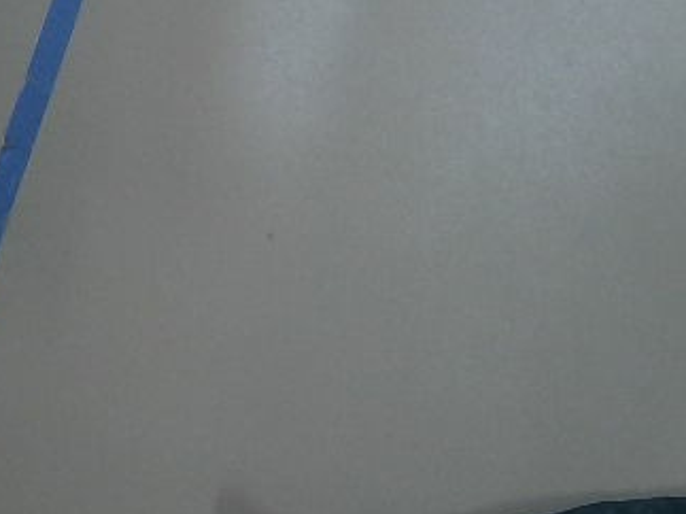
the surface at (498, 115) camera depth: 38 cm
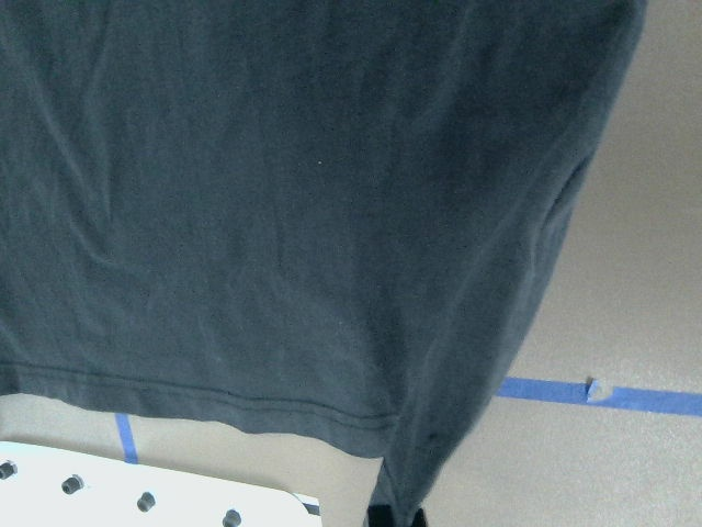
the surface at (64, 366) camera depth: 32 cm
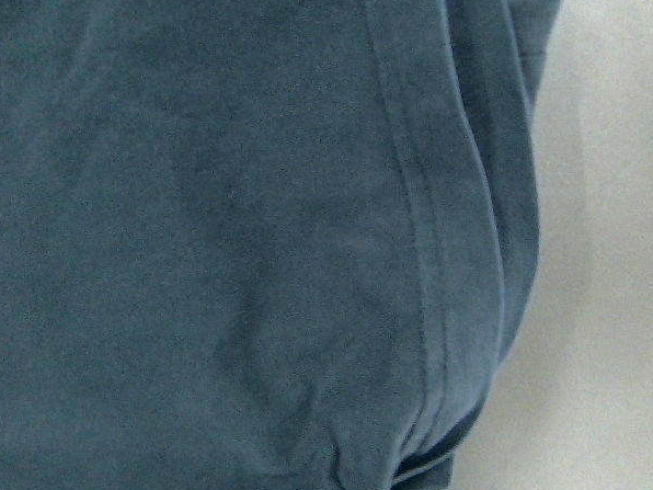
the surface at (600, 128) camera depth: 15 cm
